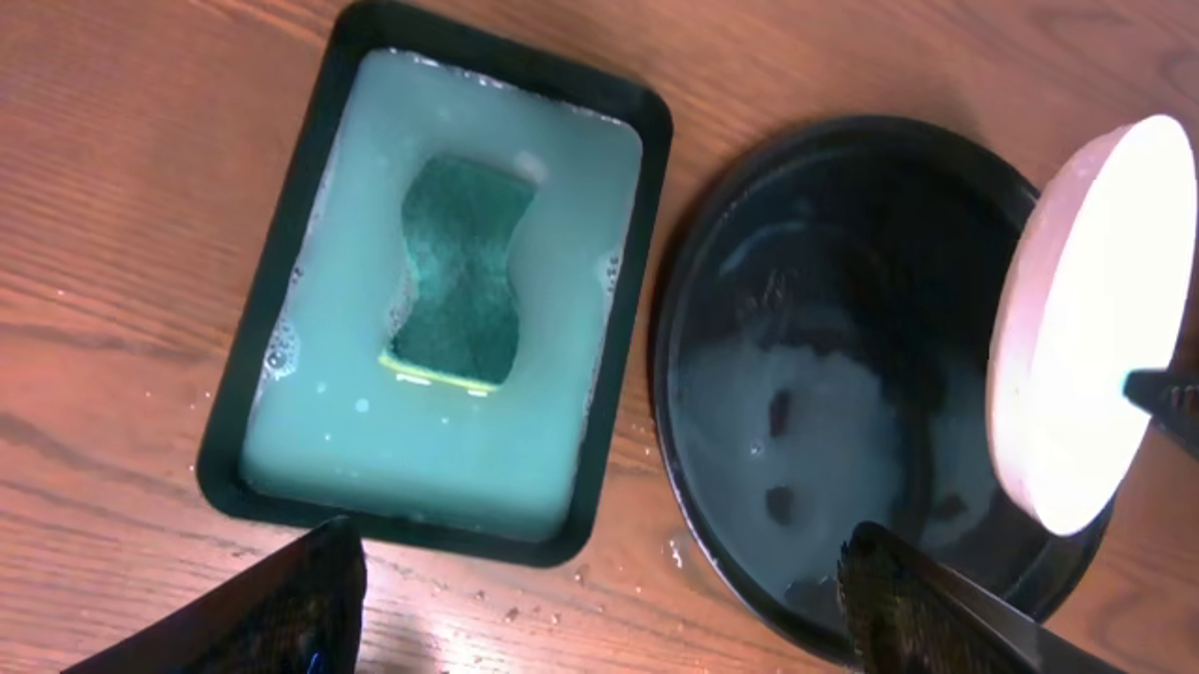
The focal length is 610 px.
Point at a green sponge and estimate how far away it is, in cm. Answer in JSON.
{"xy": [463, 274], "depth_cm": 31.7}
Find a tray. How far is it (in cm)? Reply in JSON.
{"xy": [827, 375], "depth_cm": 39.4}
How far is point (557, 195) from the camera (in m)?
0.359
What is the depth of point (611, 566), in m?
0.349
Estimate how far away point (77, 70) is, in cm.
30.9
